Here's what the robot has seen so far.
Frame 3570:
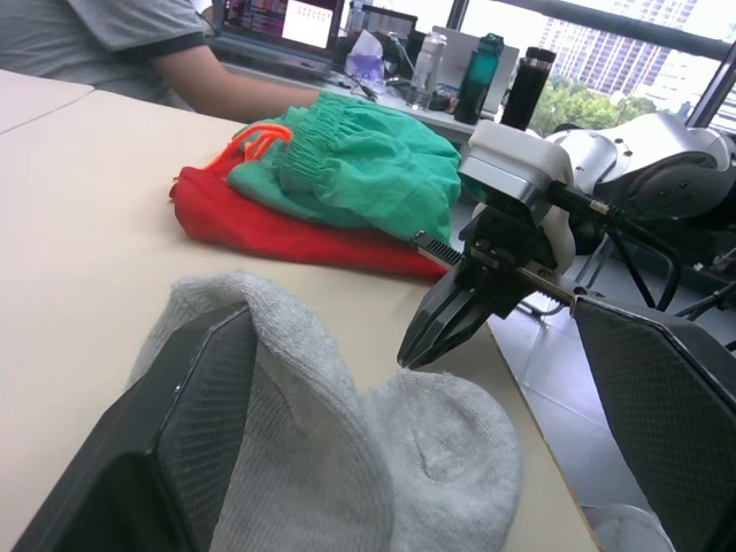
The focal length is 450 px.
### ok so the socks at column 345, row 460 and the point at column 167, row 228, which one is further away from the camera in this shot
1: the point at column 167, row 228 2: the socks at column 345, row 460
1

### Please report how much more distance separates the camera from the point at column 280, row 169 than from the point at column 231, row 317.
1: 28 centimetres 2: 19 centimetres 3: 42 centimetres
1

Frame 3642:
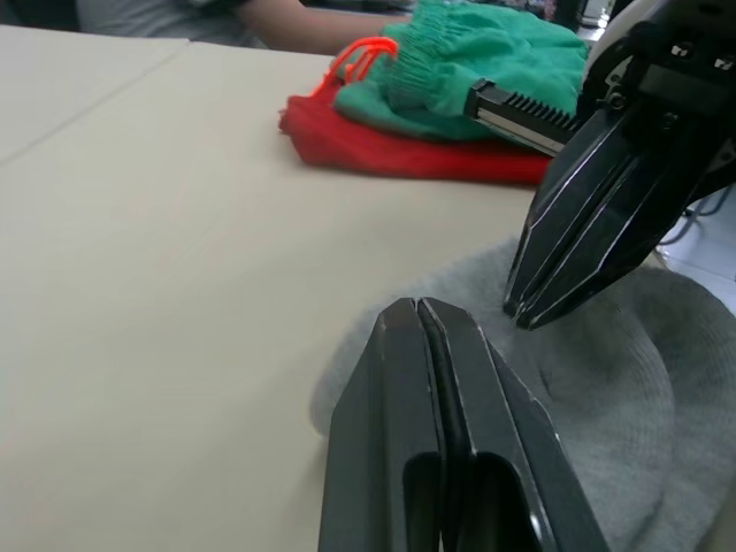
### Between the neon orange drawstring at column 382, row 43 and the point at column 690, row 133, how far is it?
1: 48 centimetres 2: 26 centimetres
2

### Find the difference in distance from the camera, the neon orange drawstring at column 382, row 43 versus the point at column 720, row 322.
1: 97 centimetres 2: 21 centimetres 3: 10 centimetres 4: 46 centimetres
2

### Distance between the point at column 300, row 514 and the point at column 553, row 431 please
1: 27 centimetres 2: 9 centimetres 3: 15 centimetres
2

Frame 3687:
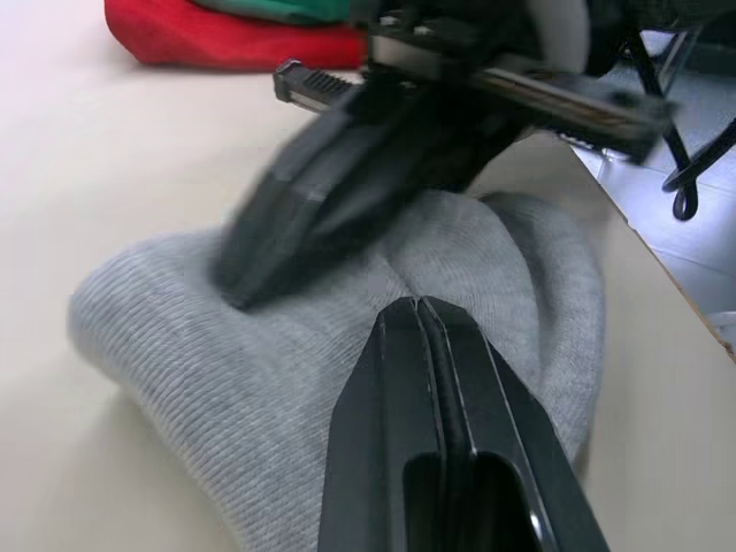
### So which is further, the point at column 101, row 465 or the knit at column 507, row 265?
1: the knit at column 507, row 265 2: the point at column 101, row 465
1

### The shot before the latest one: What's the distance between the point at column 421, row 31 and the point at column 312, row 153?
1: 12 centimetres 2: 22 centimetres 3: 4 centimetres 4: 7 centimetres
1

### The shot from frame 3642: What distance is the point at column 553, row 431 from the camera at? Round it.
6 centimetres.

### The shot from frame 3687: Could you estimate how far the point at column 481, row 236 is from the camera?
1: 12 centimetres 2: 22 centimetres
1

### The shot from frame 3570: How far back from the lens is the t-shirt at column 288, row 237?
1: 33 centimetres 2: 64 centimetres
1

